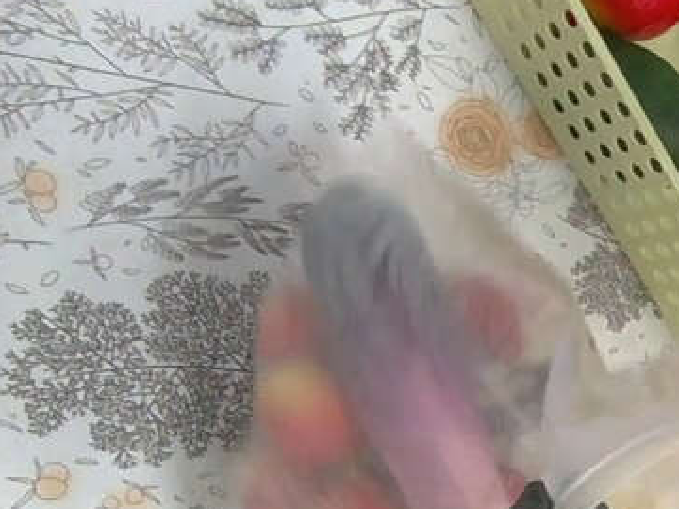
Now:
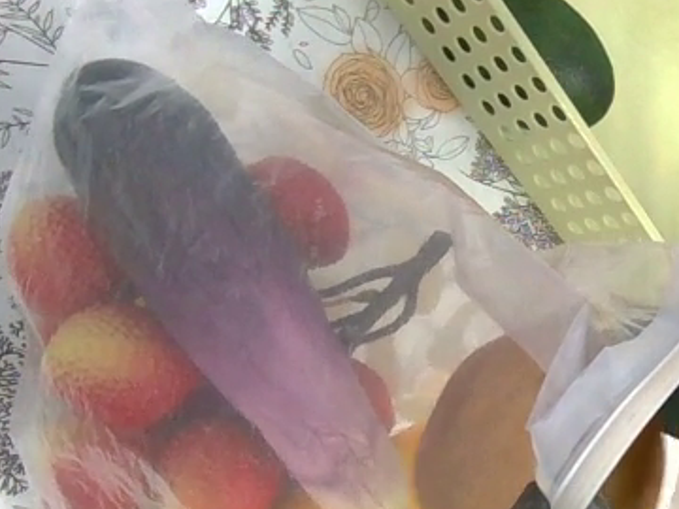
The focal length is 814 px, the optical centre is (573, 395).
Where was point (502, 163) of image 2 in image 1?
[597, 210]
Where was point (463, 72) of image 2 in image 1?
[569, 123]
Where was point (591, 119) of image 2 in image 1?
out of view
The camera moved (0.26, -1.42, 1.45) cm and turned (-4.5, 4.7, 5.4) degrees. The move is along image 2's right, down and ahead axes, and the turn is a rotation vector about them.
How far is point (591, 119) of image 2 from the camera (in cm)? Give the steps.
Match in image 1: out of view, so can't triangulate
Depth ≈ 39.8 cm
